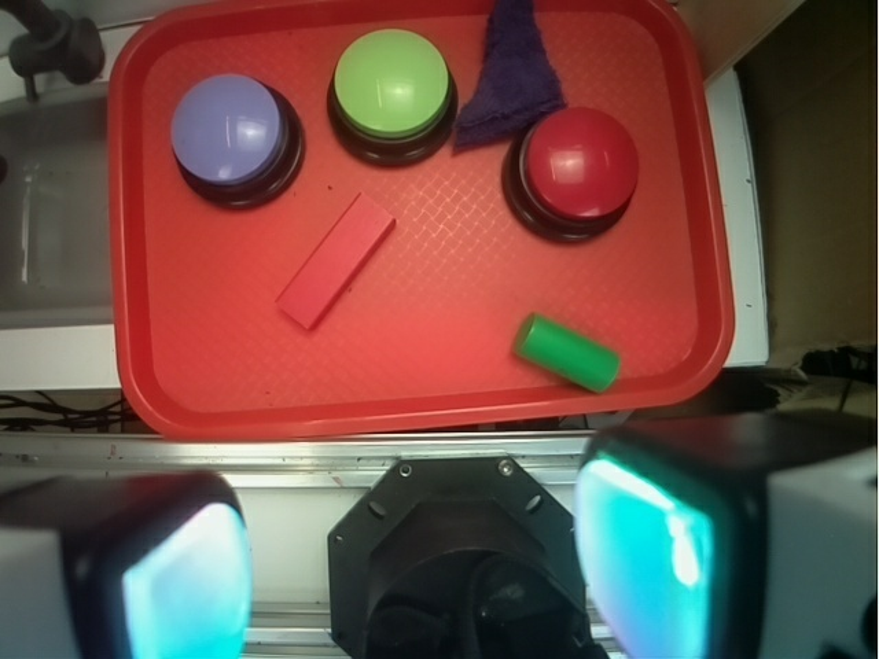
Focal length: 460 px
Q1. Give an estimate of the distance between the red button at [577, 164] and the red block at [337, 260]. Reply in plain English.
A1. Straight-line distance, the red button at [577, 164] to the red block at [337, 260]: 15.6 cm.

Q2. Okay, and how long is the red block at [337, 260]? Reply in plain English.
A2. The overall length of the red block at [337, 260] works out to 9.1 cm.

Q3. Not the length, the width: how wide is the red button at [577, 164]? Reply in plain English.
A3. Edge to edge, the red button at [577, 164] spans 7.1 cm.

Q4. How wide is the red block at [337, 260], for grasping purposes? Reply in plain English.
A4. The estimated width of the red block at [337, 260] is 2.9 cm.

